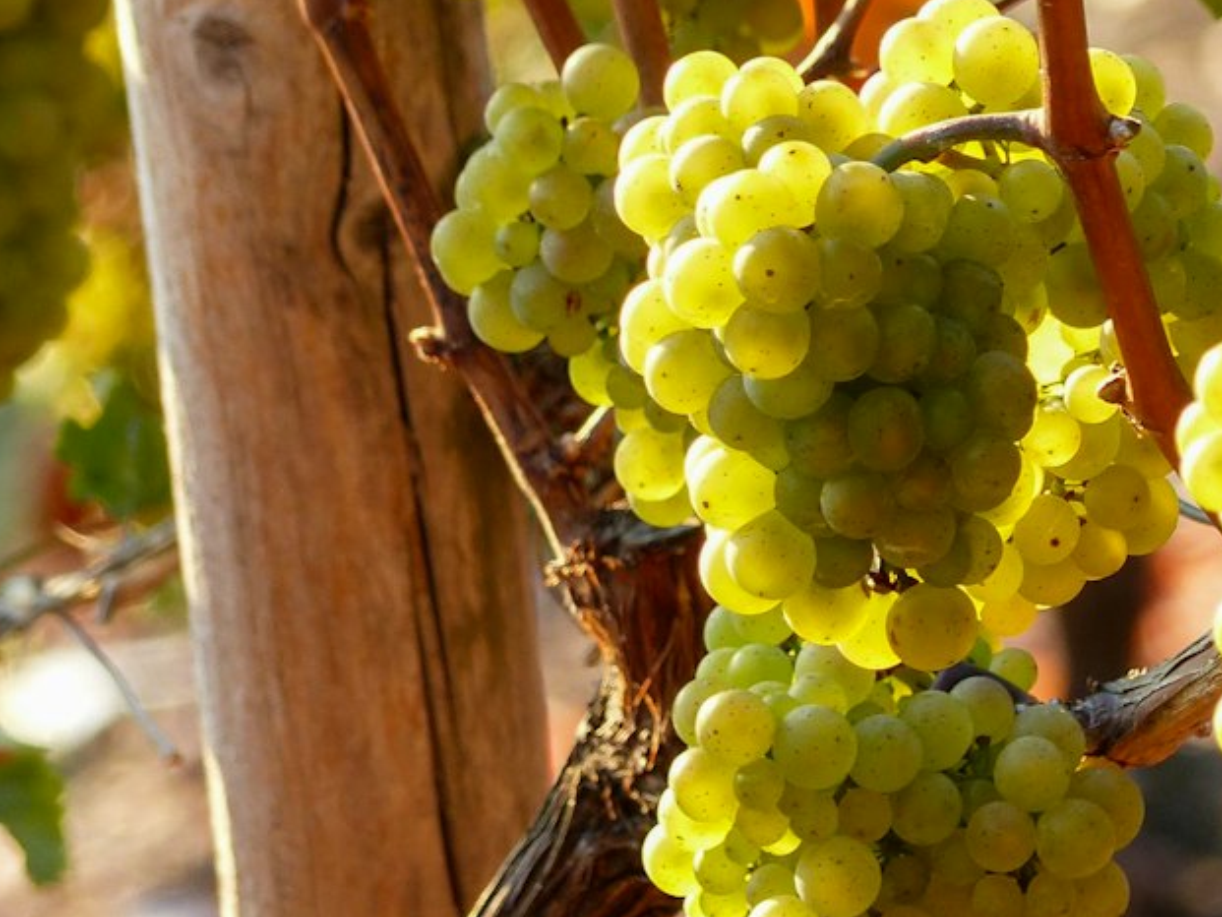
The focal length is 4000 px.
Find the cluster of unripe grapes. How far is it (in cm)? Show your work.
Location: (896, 341)
Endpoints: (890, 30), (927, 672)
Apparent size = √((927 − 890)² + (672 − 30)²) = 643 px
Physical size ≈ 11.9 cm
Distance from the camera = focal length × physical size ÷ apparent size = 4000 × 11.9 ÷ 643 = 74.0 cm
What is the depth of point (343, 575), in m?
1.08
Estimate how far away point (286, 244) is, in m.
1.08
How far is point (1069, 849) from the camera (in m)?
0.78
